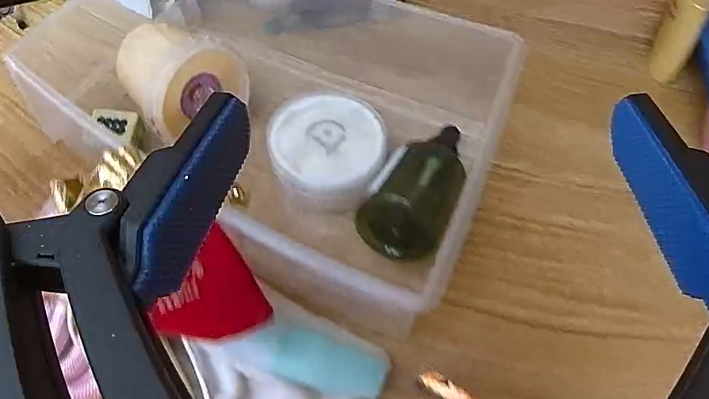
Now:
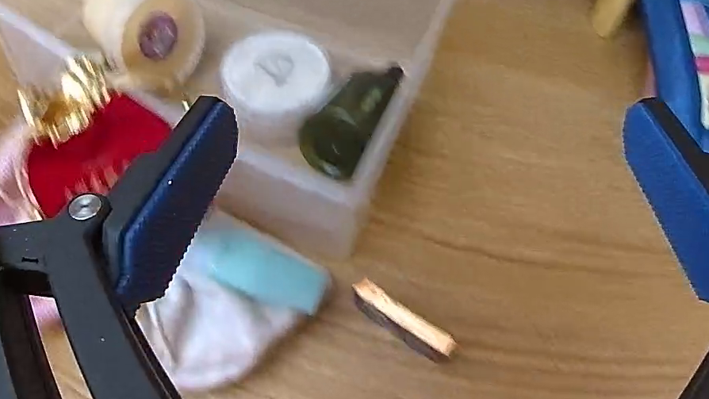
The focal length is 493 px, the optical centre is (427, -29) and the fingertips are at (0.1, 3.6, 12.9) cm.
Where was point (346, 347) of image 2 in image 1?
out of view
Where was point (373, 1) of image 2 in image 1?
[430, 57]
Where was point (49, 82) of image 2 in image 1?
[80, 142]
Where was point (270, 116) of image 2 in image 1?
[322, 191]
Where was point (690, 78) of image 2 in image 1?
out of view
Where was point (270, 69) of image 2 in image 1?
[320, 138]
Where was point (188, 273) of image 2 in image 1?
[243, 364]
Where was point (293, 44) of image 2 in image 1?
[344, 109]
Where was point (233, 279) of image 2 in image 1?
[294, 373]
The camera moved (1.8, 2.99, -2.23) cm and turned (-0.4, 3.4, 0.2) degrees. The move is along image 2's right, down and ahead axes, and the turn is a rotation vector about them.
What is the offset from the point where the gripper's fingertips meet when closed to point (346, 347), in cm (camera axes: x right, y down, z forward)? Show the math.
Same point in image 1: out of view, so can't triangulate
Depth ≈ 16.6 cm
Right of the camera ≈ -3.5 cm
Down from the camera ≈ 16.4 cm
From the fingertips = (right, down, depth) - fingertips = (-3.5, 16.4, 16.6) - (0.1, 3.6, 12.9) = (-3.6, 12.8, 3.7) cm
Between the fingers? no
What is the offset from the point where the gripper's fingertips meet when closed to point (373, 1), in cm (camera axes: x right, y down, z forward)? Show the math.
Same point in image 1: (430, 57)
Lens distortion: small
Corrected for the turn = (430, 57) rotated by (0.4, -3.4, -0.2) degrees = (401, 54)
Disparity in y = 54 - 1 = 53 px
Pixels from centre = 54 - (-29) = 83 px
Depth = (focal length · move down - pixels from centre · move ahead) / disparity = (493 · 2.99 - 83 · (-2.23)) / 53 = (1474.07 - (-185.09)) / 53 = 1659.16 / 53 = 31.3 cm
Right of the camera = (x - centre x) · depth / focal length = (373 - 427) · 31.3 / 493 = -3.4 cm
Down from the camera = (y - centre y) · depth / focal length = (1 - (-29)) · 31.3 / 493 = 1.9 cm
From the fingertips = (right, down, depth) - fingertips = (-3.4, 1.9, 31.3) - (0.1, 3.6, 12.9) = (-3.5, -1.7, 18.4) cm
Between the fingers? no
